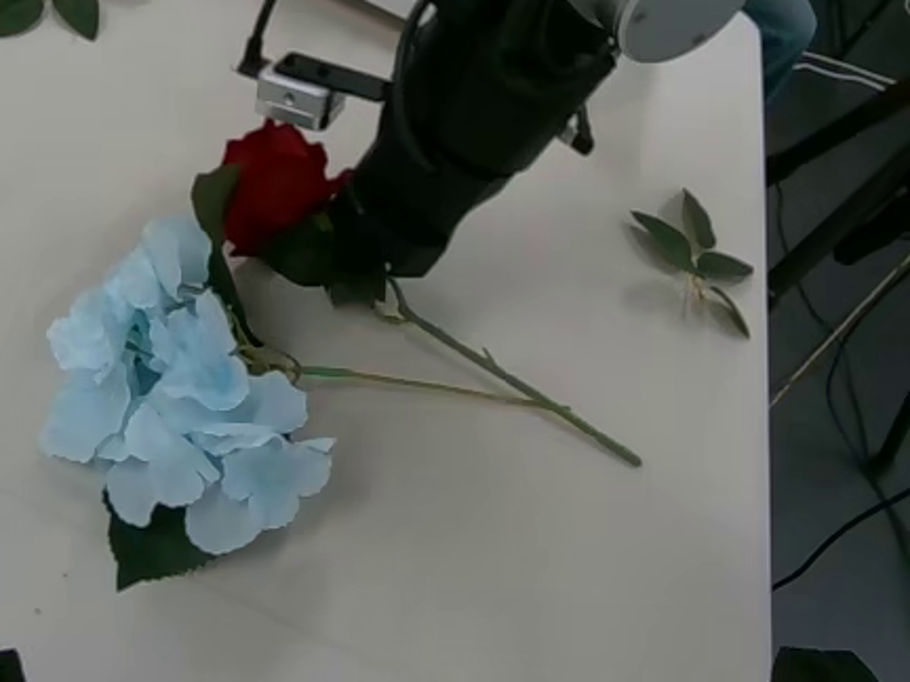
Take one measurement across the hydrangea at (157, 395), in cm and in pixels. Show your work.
Actual size ≈ 14.4 cm
Endpoints: (91, 289), (248, 543)
Size in pixels = √((248 − 91)² + (543 − 289)²) = 299 px
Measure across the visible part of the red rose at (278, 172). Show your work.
Actual size ≈ 6.2 cm
Endpoints: (225, 211), (317, 144)
Size in pixels = √((317 − 225)² + (211 − 144)²) = 114 px
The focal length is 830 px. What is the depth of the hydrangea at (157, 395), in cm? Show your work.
Depth = focal length × actual size ÷ size in pixels = 830 × 14.4 ÷ 299 = 40.0 cm
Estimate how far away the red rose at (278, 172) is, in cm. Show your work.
Depth = focal length × actual size ÷ size in pixels = 830 × 6.2 ÷ 114 = 45.1 cm
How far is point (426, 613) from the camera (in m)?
0.40
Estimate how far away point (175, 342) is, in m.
0.38
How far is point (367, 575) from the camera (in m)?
0.41
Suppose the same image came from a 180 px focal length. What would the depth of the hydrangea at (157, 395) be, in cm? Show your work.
Depth = focal length × actual size ÷ size in pixels = 180 × 14.4 ÷ 299 = 8.7 cm
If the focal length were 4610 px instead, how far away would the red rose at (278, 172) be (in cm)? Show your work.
Depth = focal length × actual size ÷ size in pixels = 4610 × 6.2 ÷ 114 = 250.7 cm
